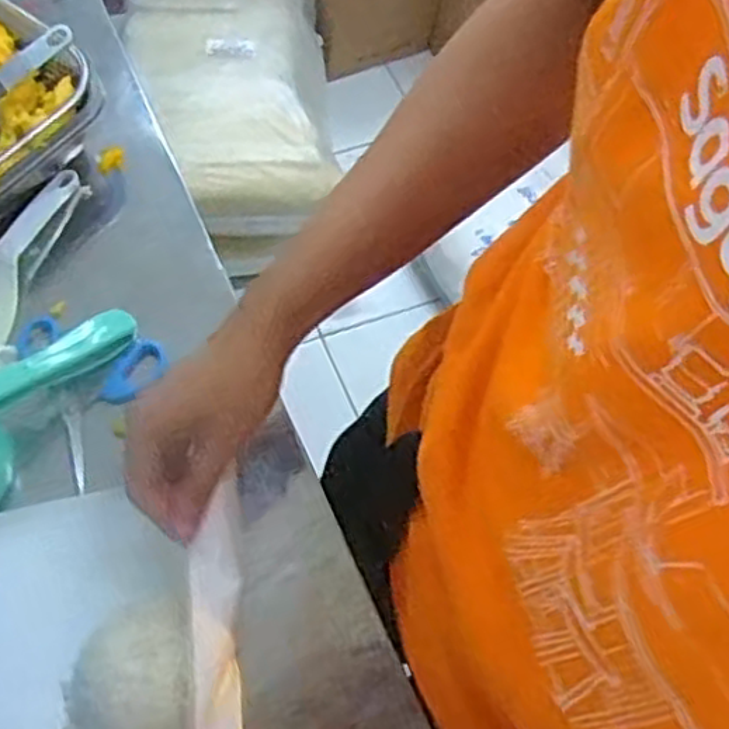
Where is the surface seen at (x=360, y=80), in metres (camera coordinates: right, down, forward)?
(-0.014, -0.650, 1.911)

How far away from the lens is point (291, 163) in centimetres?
149.9

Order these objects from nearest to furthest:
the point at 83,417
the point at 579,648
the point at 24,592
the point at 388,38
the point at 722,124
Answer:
1. the point at 722,124
2. the point at 579,648
3. the point at 24,592
4. the point at 83,417
5. the point at 388,38

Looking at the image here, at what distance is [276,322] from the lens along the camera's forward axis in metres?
0.480

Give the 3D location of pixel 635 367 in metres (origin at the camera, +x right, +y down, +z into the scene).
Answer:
(0.071, 0.000, 0.240)

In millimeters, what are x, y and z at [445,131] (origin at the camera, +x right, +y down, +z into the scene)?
(42, -127, 461)

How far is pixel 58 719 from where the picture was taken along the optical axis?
0.509 metres

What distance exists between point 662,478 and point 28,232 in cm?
52.5

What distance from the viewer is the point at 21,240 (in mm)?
622

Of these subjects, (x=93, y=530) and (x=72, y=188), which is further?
(x=72, y=188)

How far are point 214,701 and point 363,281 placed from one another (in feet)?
0.803

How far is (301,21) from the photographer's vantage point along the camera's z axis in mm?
1739

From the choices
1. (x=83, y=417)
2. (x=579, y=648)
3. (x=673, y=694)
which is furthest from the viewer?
(x=83, y=417)

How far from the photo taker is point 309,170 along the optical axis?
1524 mm

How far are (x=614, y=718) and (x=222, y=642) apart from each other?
0.826 ft

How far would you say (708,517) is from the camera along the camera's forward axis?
0.752 ft

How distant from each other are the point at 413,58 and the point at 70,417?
1652 mm

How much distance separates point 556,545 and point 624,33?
0.529ft

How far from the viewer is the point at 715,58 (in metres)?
0.209

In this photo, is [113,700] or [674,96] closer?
[674,96]

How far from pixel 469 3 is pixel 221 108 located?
70.7cm

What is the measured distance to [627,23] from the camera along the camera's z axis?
0.240 metres

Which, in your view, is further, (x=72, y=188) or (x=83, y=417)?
(x=72, y=188)
